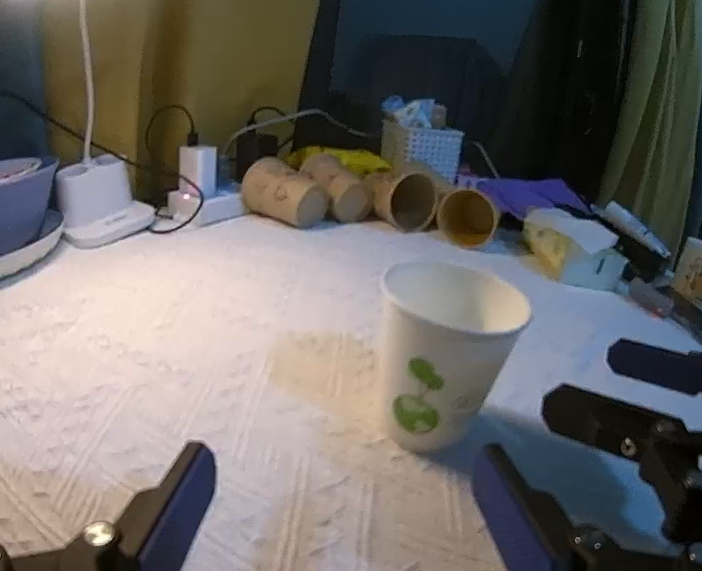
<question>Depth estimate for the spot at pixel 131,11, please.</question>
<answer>Roughly 34.0 centimeters.</answer>
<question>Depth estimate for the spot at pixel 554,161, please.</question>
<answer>Roughly 104.4 centimeters.</answer>
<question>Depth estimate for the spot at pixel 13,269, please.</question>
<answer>Roughly 29.6 centimeters.</answer>
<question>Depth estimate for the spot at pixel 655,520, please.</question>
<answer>Roughly 16.5 centimeters.</answer>
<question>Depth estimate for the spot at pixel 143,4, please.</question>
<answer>Roughly 34.3 centimeters.</answer>
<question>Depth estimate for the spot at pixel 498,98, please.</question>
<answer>Roughly 93.4 centimeters.</answer>
